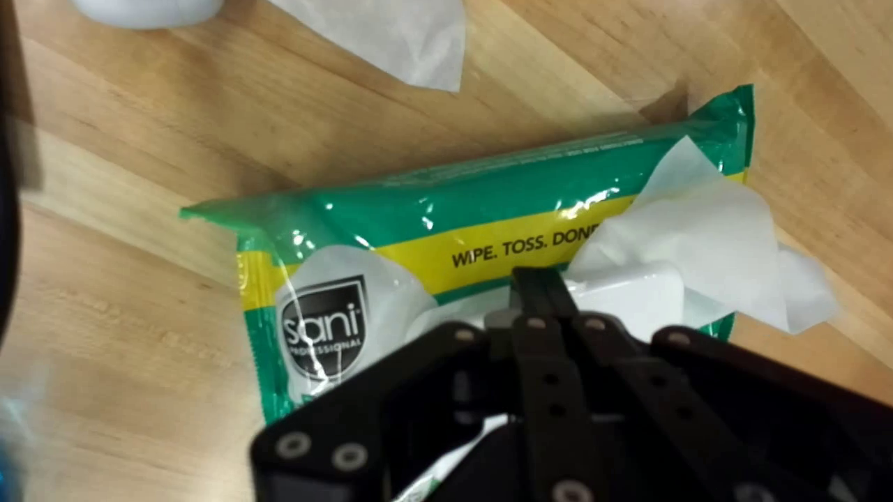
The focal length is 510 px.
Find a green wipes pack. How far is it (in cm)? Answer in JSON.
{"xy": [367, 253], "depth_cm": 17.3}
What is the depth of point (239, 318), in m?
0.22
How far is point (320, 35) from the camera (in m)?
0.20
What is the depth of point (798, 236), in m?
0.29
